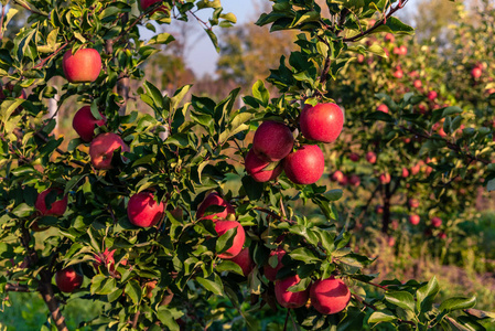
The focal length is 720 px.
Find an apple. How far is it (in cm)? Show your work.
Location: (322, 121)
Edges: (299, 123), (343, 120)
Size in pixels = √((343 - 299)² + (123 - 120)²) = 44 px
Real size ≈ 7.6 cm
Depth = focal length × real size / size in pixels = 720 × 7.6 / 44 = 124.4 cm
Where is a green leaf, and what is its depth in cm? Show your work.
Location: (401, 299)
Edges: (385, 294), (413, 303)
Size in pixels = √((413 - 385)² + (303 - 294)²) = 29 px
Real size ≈ 5.3 cm
Depth = focal length × real size / size in pixels = 720 × 5.3 / 29 = 131.6 cm
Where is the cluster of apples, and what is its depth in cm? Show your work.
Location: (282, 146)
Edges: (248, 173), (343, 115)
Size in pixels = √((343 - 248)² + (173 - 115)²) = 111 px
Real size ≈ 19.7 cm
Depth = focal length × real size / size in pixels = 720 × 19.7 / 111 = 127.8 cm
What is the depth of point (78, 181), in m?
1.45
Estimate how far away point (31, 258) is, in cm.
169.6
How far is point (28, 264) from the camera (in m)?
1.68
